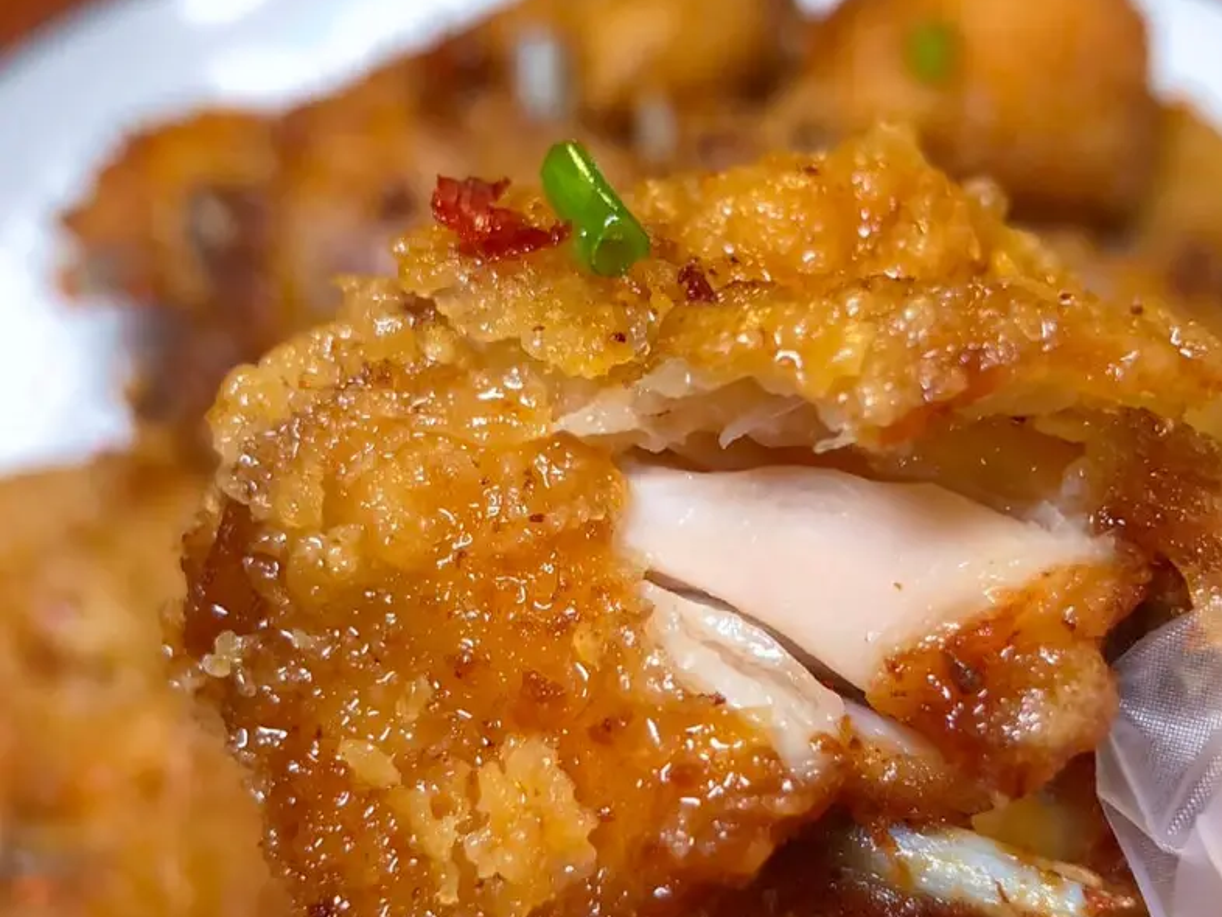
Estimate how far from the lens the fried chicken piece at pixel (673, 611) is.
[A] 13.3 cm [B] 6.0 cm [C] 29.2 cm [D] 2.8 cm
A
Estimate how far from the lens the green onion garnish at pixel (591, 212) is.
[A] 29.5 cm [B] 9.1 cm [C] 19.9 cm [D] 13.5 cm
D
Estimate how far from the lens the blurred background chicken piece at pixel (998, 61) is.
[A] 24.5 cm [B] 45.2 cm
A
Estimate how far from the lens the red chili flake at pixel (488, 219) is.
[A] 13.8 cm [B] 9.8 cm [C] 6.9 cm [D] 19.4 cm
A
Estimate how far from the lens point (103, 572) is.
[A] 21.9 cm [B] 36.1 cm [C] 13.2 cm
A
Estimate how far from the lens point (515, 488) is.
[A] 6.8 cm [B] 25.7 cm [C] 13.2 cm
C
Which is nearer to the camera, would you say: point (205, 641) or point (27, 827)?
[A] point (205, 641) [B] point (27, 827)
A
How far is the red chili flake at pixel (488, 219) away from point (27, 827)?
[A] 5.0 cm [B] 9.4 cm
B
